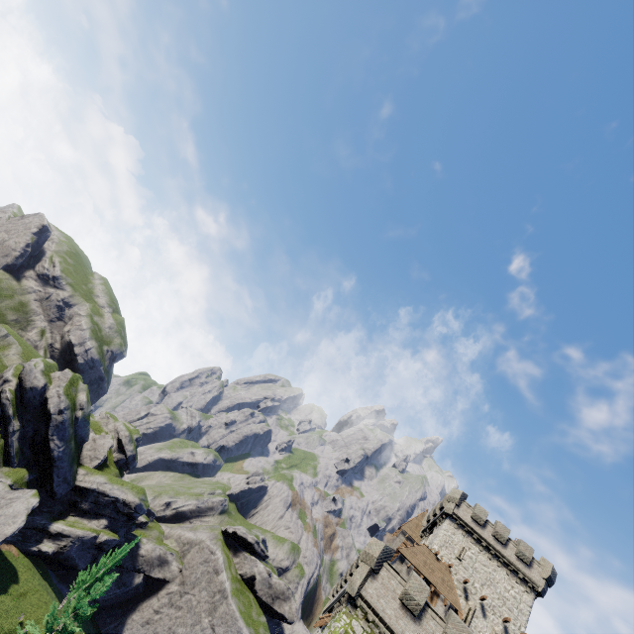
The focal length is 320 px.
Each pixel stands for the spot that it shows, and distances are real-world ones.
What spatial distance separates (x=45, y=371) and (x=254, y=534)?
45.8m

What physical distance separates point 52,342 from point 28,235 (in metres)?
22.6

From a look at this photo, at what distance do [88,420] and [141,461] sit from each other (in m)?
38.1

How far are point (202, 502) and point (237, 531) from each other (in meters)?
14.0

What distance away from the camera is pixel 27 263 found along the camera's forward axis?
6638 cm

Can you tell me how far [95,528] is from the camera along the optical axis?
44781 millimetres

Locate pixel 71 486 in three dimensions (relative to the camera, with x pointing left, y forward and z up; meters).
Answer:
(34.56, 44.69, -23.95)

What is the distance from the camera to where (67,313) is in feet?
218

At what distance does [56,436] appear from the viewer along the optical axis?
140 feet

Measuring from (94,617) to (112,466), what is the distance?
21.1 m

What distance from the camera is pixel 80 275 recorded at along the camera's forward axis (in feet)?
246

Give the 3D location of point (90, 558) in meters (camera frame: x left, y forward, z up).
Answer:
(32.65, 45.72, -34.79)

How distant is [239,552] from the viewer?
58312mm

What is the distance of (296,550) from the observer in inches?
2921

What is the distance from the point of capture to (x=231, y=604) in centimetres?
4822

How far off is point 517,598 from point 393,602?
20612mm

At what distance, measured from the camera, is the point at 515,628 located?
1194 inches

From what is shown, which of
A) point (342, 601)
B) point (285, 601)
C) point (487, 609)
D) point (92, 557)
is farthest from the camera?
point (285, 601)

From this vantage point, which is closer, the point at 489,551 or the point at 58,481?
the point at 489,551

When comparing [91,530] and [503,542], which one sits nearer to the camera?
[503,542]

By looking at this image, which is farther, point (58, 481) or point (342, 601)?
point (58, 481)

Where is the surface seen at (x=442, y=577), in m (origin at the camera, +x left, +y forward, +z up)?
(-12.47, 31.55, -25.88)

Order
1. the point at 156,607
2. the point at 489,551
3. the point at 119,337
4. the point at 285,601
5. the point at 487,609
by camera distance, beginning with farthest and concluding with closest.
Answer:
the point at 119,337
the point at 285,601
the point at 156,607
the point at 489,551
the point at 487,609
